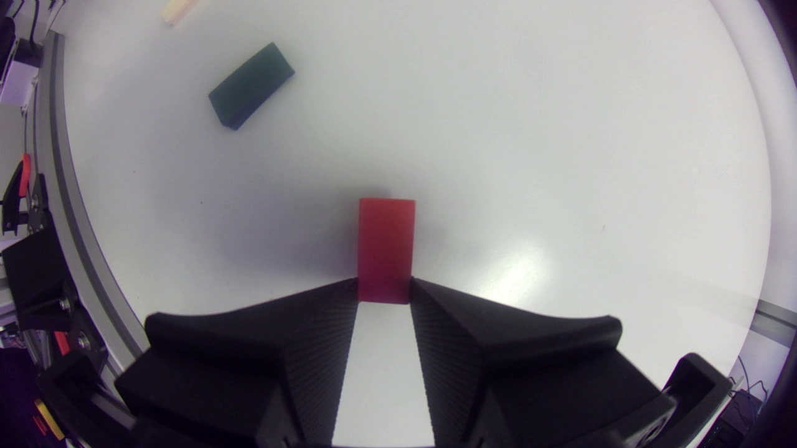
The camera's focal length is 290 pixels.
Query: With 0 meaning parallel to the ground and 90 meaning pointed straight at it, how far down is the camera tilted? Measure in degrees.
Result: approximately 84 degrees
